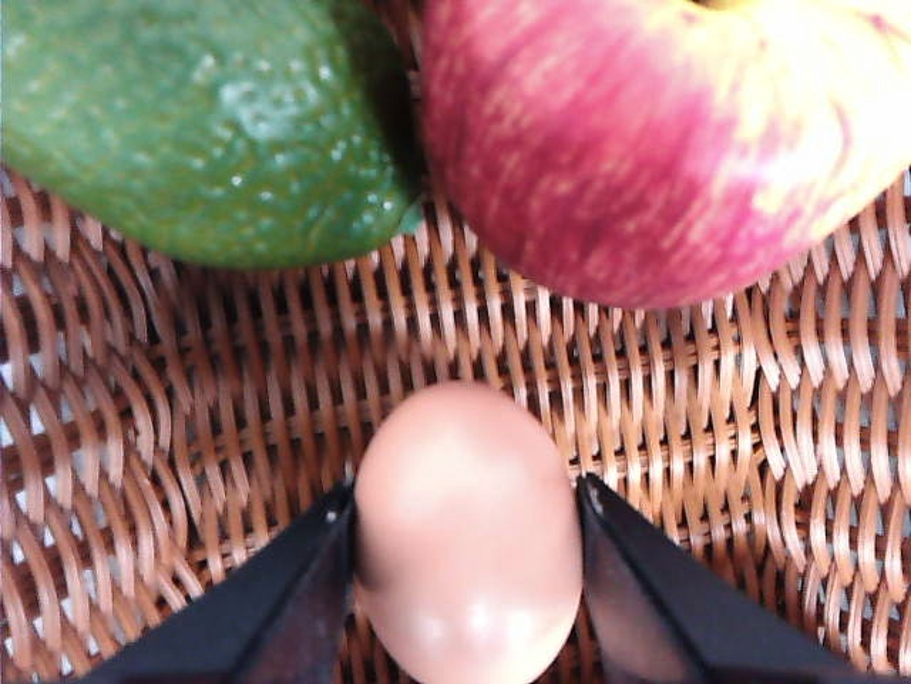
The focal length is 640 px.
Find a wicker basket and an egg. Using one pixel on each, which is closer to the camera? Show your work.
Wicker basket: at (185, 402), depth ≈ 13.8 cm
Egg: at (470, 542), depth ≈ 10.4 cm
Compare the depths: 10.4 < 13.8
Closer: egg
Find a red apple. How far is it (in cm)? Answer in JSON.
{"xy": [644, 153], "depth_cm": 6.9}
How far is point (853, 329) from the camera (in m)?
0.123
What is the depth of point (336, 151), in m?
0.093
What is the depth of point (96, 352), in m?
0.125
